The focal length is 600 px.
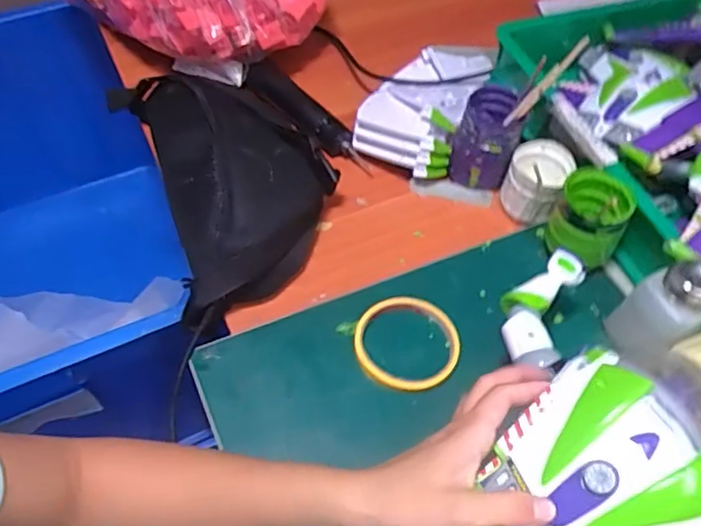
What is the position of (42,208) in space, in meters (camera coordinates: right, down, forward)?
(-0.556, -0.098, 1.087)

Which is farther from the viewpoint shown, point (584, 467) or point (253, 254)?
point (253, 254)

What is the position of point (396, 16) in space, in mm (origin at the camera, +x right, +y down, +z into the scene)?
(64, -345, 842)

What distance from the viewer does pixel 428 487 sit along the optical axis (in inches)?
12.78

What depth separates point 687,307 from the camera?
47.0cm

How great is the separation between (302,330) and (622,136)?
368 millimetres

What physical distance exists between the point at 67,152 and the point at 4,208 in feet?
0.544

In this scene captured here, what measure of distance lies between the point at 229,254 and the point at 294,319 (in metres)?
0.081

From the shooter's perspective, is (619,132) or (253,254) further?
(619,132)

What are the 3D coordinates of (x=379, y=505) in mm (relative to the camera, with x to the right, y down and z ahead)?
(16, 132, 329)

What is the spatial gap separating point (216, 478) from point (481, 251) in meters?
0.337

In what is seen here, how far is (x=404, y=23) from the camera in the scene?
844mm

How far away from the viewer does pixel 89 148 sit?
103.8 centimetres

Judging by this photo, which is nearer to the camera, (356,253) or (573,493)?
(573,493)

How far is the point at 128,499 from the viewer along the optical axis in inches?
15.01

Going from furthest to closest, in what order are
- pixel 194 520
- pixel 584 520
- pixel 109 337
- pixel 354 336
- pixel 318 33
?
pixel 318 33 → pixel 109 337 → pixel 354 336 → pixel 194 520 → pixel 584 520

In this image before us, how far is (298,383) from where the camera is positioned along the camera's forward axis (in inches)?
19.86

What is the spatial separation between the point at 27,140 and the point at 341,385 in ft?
2.645

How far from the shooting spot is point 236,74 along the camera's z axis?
2.273 feet

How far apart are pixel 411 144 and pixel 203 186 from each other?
213mm

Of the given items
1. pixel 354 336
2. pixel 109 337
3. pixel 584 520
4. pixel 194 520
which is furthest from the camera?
pixel 109 337

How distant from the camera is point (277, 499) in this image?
35.5 centimetres

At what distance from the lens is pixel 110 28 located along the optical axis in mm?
770
